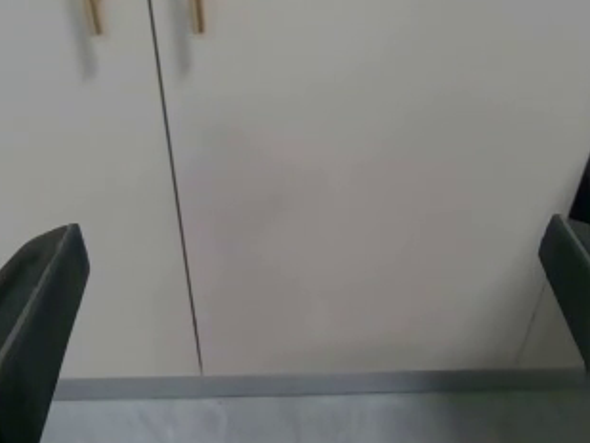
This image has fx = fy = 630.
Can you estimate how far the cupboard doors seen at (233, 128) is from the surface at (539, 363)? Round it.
49 centimeters
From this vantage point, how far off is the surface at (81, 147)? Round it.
56 centimeters
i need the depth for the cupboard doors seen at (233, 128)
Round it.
56 centimeters
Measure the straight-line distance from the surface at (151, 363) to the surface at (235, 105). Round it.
35 centimeters
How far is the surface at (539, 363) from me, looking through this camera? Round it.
77 centimeters
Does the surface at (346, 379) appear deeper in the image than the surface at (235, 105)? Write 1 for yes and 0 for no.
1
